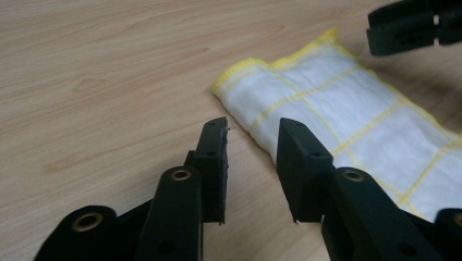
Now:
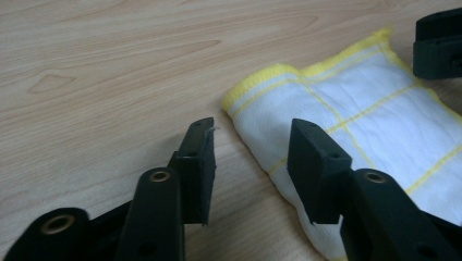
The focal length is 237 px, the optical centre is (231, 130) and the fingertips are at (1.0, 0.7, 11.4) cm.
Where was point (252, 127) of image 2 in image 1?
[234, 101]
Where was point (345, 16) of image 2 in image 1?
[306, 24]
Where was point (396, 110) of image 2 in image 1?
[342, 85]
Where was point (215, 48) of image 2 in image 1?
[204, 53]
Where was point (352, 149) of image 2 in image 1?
[307, 111]
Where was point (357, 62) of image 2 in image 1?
[314, 55]
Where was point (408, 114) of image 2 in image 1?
[351, 87]
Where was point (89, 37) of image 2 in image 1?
[111, 52]
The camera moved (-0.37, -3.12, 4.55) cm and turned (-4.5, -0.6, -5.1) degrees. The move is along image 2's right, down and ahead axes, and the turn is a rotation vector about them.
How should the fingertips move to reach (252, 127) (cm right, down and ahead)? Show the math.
Match in image 1: (234, 101)
Lens distortion: small
Corrected for the turn = (234, 101) rotated by (4.5, 0.6, 5.1) degrees = (240, 82)
Parallax in y = 82 - 127 = -45 px
Pixels from centre = 82 - 130 = -48 px
Depth = (focal length × move down - pixels from centre × move ahead) / parallax = (237 × (-3.12) - (-48) × 4.55) / (-45) = (-739.44 - (-218.4)) / (-45) = -521.04 / (-45) = 11.6 cm
Right of the camera = (x - centre x) × depth / focal length = (252 - 231) × 11.6 / 237 = 1.0 cm
Down from the camera = (y - centre y) × depth / focal length = (127 - 130) × 11.6 / 237 = -0.1 cm
Offset = (right, down, depth) - fingertips = (1.0, -0.1, 11.6) - (1.0, 0.7, 11.4) = (0.0, -0.8, 0.2) cm
Between the fingers? maybe
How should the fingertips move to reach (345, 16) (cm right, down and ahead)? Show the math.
Match in image 1: (306, 24)
Lens distortion: small
Corrected for the turn = (306, 24) rotated by (4.5, 0.6, 5.1) degrees = (322, 8)
Parallax in x = 322 - 345 = -23 px
Pixels from centre = 322 - 231 = 91 px
Depth = (focal length × move right - pixels from centre × move ahead) / parallax = (237 × (-0.37) - 91 × 4.55) / (-23) = (-87.69 - 414.05) / (-23) = -501.74 / (-23) = 21.8 cm
Right of the camera ≈ 10.7 cm
Down from the camera ≈ -10.6 cm
Offset = (right, down, depth) - fingertips = (10.7, -10.6, 21.8) - (1.0, 0.7, 11.4) = (9.7, -11.3, 10.4) cm
Between the fingers? no
